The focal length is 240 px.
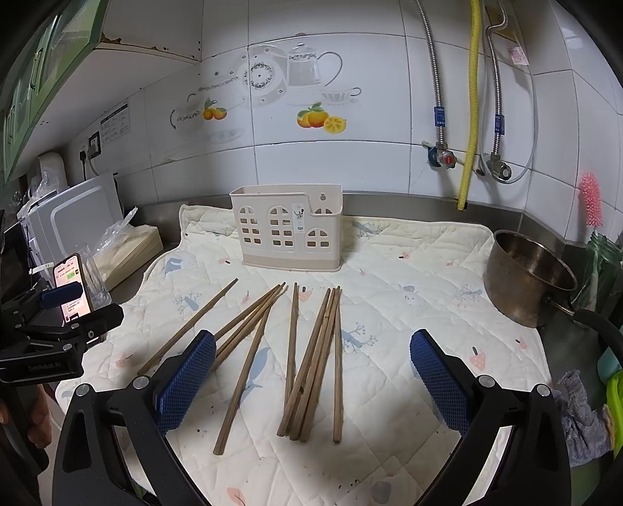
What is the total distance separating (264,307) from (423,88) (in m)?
0.51

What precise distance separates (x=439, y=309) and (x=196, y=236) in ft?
1.77

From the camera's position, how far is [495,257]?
0.994 feet

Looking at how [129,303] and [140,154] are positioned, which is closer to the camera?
[129,303]

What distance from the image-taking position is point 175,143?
48.5 centimetres

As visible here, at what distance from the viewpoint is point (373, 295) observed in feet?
1.19

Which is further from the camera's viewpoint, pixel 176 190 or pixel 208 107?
pixel 176 190

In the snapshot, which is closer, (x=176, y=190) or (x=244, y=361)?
(x=244, y=361)

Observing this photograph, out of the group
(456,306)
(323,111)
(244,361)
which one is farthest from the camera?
(323,111)

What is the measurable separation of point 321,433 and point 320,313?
0.17 meters

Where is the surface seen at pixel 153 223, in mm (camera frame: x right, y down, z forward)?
(-464, -121, 587)

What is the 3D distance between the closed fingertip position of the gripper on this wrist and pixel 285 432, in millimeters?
136

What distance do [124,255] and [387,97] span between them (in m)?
0.68

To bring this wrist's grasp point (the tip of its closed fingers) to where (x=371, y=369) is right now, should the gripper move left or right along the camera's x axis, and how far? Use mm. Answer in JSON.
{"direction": "right", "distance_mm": 67}

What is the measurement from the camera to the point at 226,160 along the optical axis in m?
0.50

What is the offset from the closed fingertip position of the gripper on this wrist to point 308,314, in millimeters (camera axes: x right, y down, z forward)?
(-4, 34, 204)

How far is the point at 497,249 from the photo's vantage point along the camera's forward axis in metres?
0.29

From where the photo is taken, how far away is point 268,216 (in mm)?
393

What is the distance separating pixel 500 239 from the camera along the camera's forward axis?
13.27 inches

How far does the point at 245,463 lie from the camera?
0.507ft

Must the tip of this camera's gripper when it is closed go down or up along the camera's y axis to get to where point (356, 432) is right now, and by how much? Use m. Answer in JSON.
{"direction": "down", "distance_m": 0.120}

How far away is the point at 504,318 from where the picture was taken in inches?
10.97

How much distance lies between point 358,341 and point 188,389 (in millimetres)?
238

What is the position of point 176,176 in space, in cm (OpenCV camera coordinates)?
(-35.8, -23.4, 53.4)

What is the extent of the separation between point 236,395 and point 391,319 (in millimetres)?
222

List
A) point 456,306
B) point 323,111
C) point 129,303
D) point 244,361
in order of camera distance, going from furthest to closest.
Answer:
point 323,111
point 129,303
point 456,306
point 244,361

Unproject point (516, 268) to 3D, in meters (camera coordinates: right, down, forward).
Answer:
(0.297, 0.006, 0.252)
